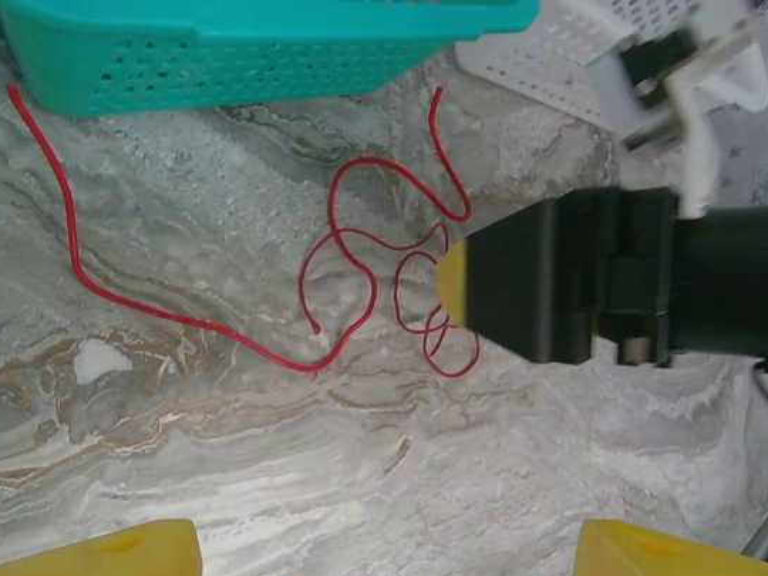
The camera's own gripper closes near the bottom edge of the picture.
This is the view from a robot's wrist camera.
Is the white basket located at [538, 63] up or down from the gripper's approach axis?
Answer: Up
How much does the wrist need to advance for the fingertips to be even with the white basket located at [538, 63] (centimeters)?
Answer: 35.6 cm
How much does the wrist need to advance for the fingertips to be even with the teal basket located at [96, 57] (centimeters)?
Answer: 15.0 cm
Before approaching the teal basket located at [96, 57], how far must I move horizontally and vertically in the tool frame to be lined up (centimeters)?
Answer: 10.4 cm to the left, 7.8 cm up
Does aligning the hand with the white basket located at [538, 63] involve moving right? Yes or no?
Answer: Yes
